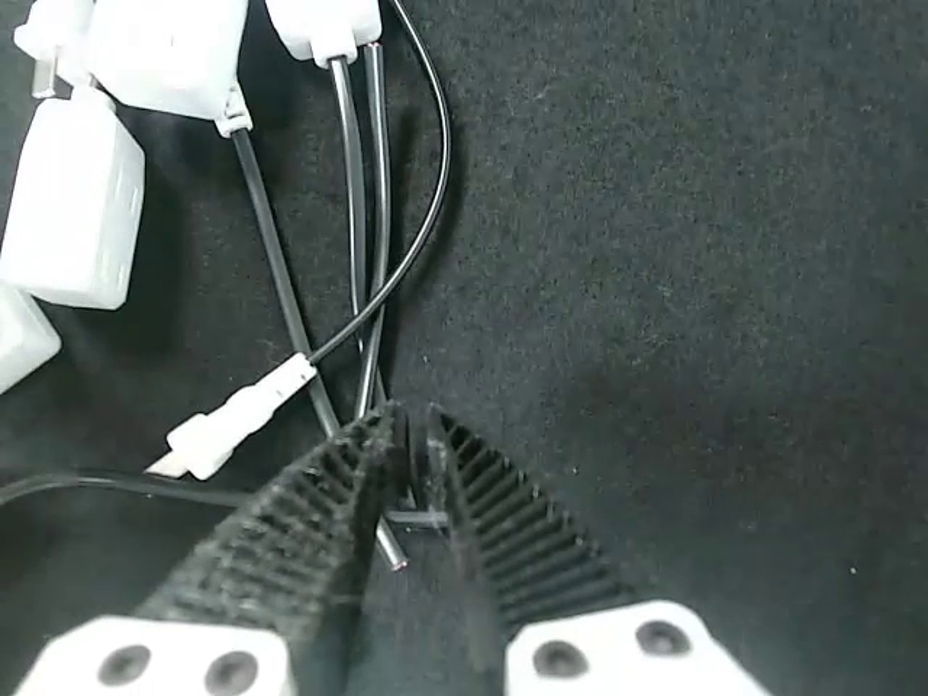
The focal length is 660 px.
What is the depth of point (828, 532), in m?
0.174
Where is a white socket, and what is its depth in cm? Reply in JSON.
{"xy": [326, 22], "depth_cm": 17.1}
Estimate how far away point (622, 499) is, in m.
0.177
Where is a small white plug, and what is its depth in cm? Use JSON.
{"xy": [234, 421], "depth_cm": 16.8}
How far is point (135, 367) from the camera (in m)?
0.186
